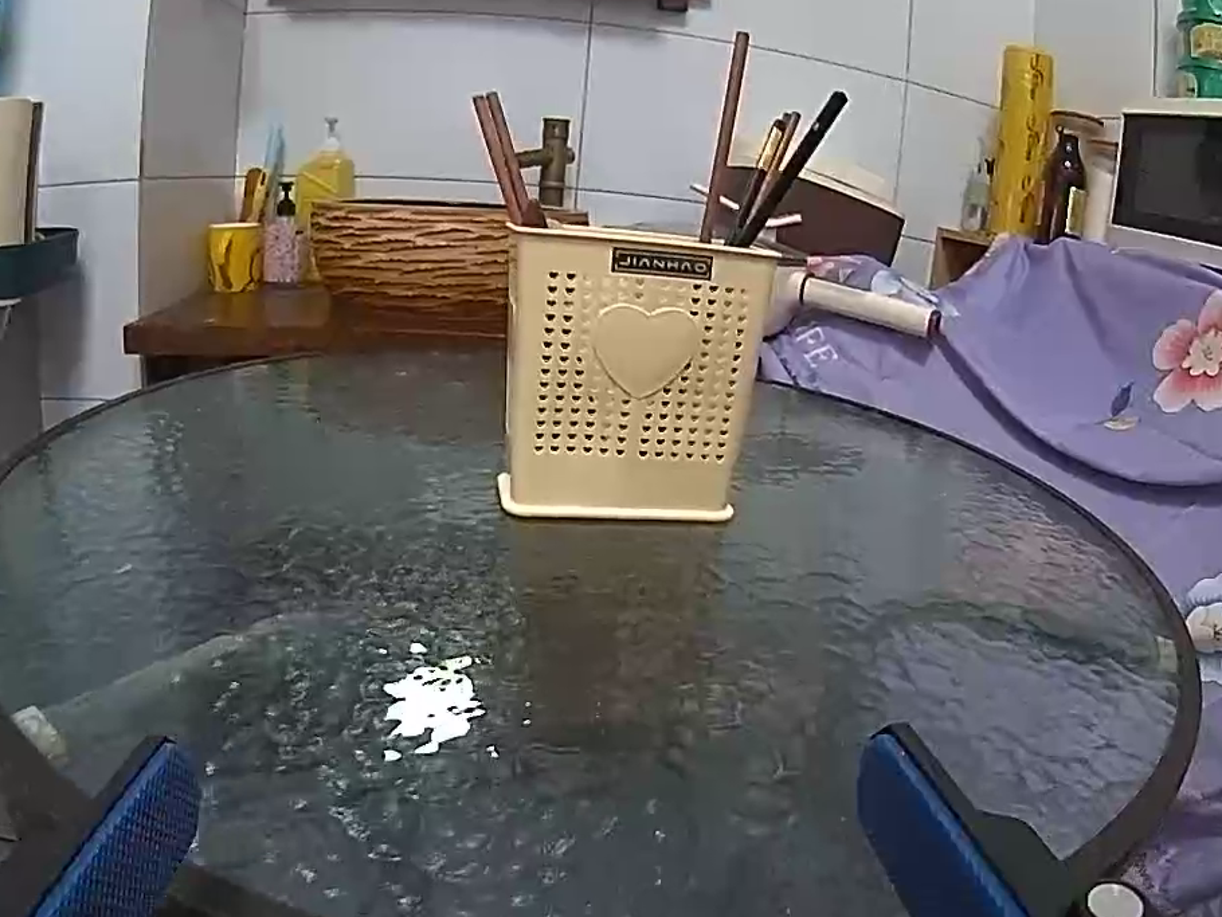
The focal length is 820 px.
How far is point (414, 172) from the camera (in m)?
1.319
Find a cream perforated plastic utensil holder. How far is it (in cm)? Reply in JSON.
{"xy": [633, 332], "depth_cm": 42.0}
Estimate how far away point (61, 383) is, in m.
1.012
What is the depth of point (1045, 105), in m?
1.114
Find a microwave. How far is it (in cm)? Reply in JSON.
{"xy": [1199, 187], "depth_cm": 79.8}
